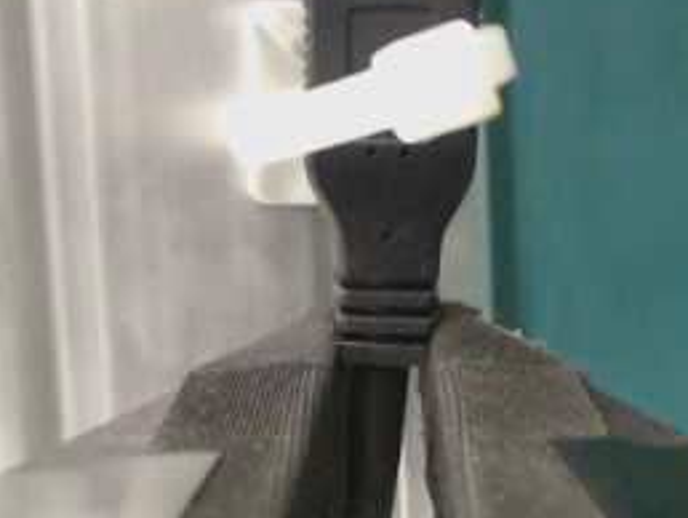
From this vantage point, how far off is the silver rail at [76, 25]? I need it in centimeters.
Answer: 18.7 cm.
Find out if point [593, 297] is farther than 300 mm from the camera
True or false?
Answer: False.
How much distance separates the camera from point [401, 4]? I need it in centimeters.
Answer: 14.9 cm.
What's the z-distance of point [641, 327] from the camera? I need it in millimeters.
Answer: 213 mm.
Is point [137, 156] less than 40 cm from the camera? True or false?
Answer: True.
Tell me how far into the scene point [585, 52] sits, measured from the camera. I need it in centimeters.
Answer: 20.8 cm.
